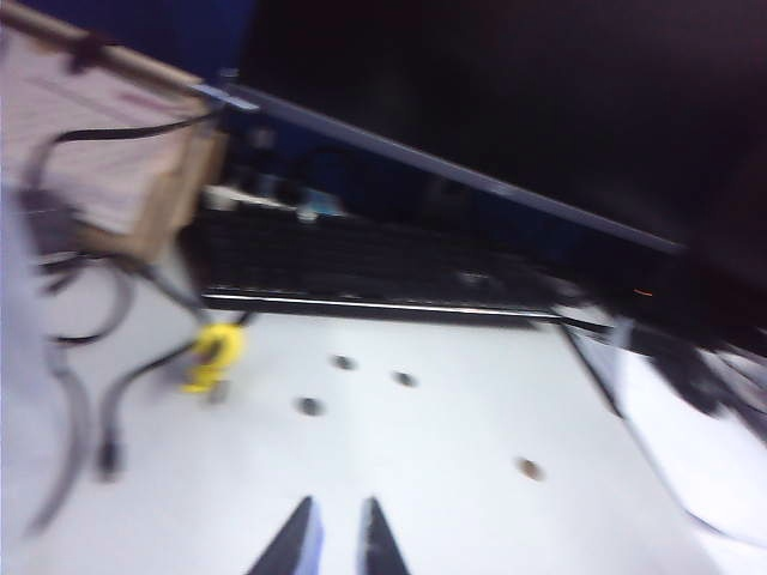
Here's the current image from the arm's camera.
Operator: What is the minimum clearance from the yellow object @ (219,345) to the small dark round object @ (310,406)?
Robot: Roughly 5cm
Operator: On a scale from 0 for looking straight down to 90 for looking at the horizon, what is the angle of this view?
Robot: Roughly 64°
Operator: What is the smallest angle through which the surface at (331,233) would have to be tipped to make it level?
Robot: Roughly 6°
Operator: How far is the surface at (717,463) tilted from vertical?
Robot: Roughly 89°
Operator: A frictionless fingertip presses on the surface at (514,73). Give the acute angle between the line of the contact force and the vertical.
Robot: Roughly 86°
